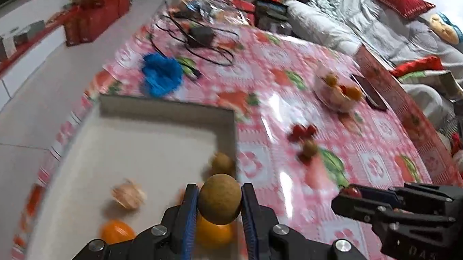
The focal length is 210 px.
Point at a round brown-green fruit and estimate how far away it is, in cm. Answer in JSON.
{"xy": [219, 202], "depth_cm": 10.1}
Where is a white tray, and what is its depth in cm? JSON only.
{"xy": [160, 144], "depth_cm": 27.3}
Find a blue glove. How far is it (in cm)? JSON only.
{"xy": [162, 72], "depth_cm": 37.3}
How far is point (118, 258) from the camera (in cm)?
6.1
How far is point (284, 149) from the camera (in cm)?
30.0
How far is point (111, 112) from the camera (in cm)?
29.4
